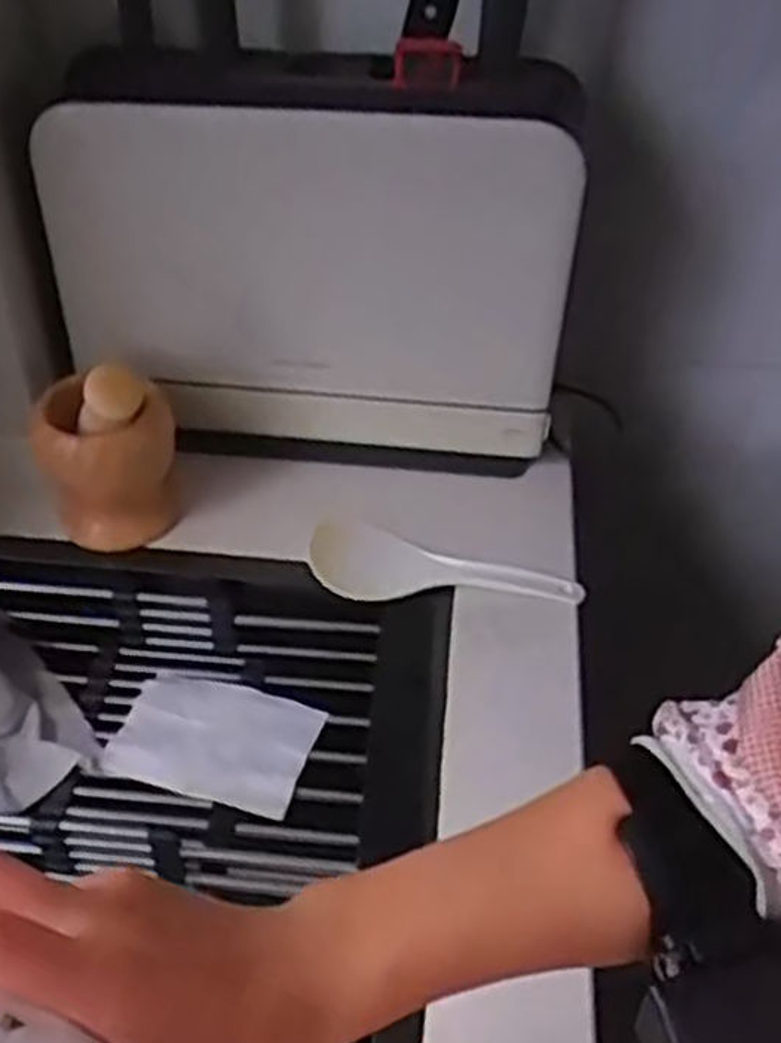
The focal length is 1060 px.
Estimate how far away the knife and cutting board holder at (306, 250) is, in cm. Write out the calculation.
Edge pixels: (34, 181), (586, 181)
Real span: about 42.7 cm
Span in pixels = 586 - 34 = 552 px
Depth = focal length * real span / span in pixels = 1060 * 42.7 / 552 = 82.0 cm
